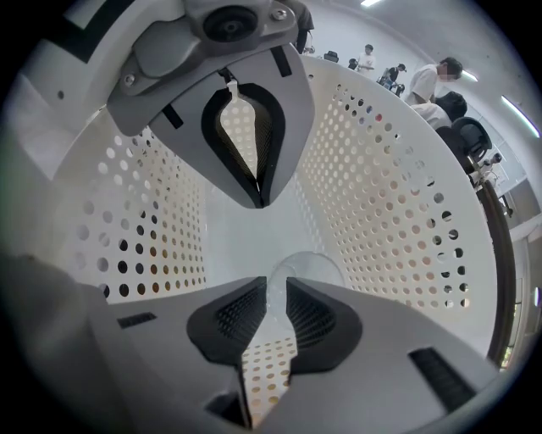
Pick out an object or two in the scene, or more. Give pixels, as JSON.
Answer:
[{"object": "clear plastic cup", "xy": [318, 266]}]

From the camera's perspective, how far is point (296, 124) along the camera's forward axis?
6.6cm

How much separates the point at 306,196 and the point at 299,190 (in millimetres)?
22

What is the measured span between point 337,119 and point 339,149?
0.161 feet

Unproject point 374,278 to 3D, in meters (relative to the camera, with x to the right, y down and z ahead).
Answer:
(0.160, 0.101, 0.162)

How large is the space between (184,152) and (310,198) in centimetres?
27.0

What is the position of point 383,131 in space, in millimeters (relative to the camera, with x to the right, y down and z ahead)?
(124, -95, 104)

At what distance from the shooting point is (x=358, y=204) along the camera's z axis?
0.176 metres

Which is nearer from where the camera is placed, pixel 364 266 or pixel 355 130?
pixel 355 130

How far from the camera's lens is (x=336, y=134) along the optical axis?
175mm

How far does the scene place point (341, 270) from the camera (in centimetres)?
24.1

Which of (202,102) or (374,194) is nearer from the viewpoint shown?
(202,102)

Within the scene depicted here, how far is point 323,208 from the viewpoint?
0.264 meters

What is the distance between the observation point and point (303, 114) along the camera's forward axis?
62mm

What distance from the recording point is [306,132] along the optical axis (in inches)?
2.80

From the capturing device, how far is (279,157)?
8.1 cm

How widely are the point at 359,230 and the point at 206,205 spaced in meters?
0.304

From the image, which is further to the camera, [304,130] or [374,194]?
[374,194]
